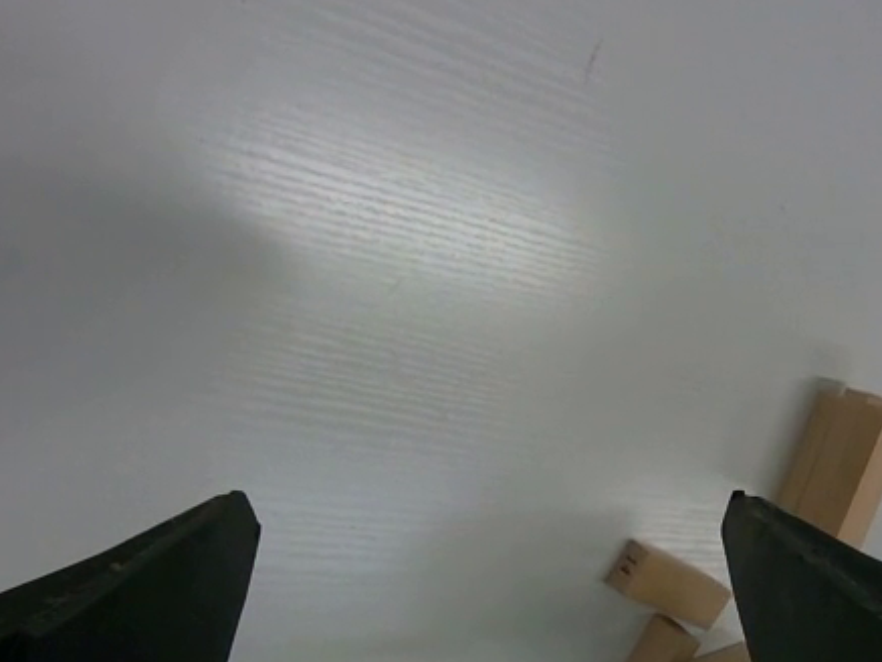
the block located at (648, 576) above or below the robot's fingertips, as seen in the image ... below
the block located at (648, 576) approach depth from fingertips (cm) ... 10
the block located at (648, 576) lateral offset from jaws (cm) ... 7 right
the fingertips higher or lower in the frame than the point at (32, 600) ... higher
